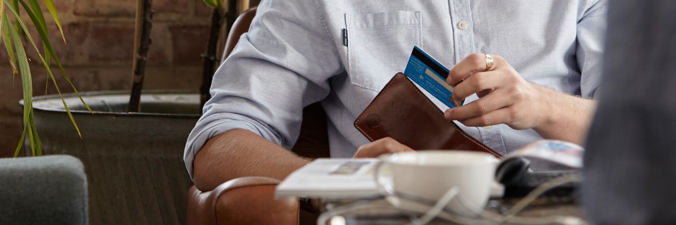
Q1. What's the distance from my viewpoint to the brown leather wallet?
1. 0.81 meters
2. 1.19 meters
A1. 2

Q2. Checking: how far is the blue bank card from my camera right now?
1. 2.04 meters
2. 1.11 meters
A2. 2

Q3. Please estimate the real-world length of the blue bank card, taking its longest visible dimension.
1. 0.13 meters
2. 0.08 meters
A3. 2

